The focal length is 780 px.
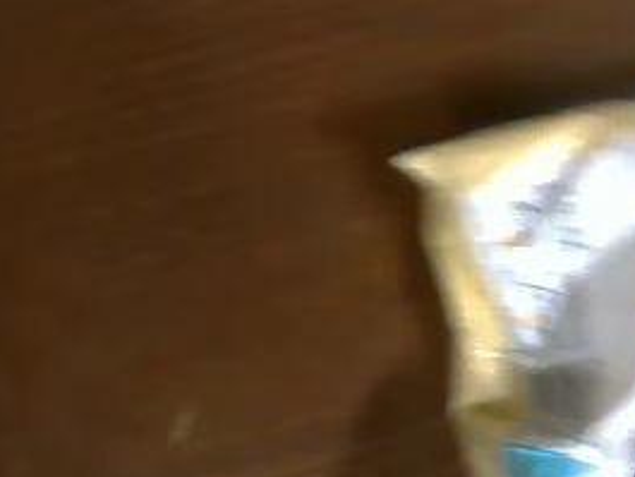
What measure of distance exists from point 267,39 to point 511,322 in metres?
0.147

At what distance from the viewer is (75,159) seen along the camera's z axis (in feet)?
1.056

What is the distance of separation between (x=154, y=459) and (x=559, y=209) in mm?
186

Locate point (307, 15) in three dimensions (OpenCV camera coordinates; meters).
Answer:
(-0.004, -0.091, 0.318)

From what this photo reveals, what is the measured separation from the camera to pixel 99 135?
0.322 metres

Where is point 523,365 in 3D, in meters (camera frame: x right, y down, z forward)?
(0.073, 0.046, 0.288)

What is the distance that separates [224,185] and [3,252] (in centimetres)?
10.0

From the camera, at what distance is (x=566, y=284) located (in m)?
0.277

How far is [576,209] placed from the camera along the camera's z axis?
272 millimetres

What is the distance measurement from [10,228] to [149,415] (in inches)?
3.90

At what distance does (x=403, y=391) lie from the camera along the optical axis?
1.032 feet

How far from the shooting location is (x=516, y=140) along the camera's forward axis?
27.4cm

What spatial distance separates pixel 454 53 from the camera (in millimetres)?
316

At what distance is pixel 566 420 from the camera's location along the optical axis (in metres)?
0.274

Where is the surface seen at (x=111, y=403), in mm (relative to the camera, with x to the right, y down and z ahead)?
(-86, 69, 320)

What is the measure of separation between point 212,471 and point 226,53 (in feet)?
0.564

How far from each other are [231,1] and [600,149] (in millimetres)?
155

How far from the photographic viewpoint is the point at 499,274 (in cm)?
28.2

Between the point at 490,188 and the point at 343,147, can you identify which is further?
the point at 343,147

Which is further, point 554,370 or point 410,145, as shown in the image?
point 410,145
